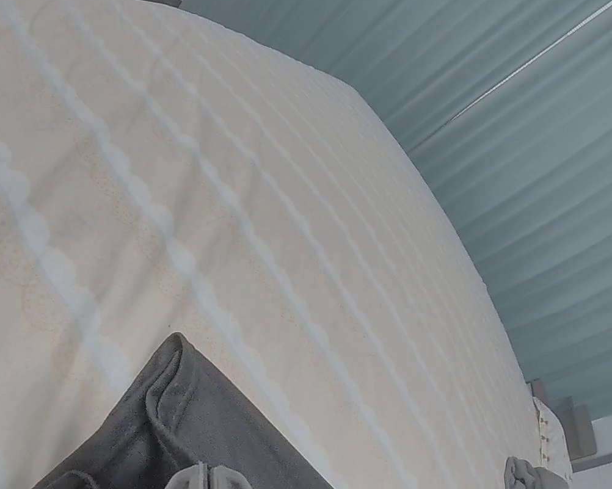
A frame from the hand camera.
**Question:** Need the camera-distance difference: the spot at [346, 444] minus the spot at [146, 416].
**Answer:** around 0.111 m

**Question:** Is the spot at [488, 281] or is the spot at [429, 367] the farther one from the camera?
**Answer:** the spot at [488, 281]

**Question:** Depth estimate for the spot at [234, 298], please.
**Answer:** around 0.213 m

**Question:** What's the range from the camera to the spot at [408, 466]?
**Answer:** around 0.268 m

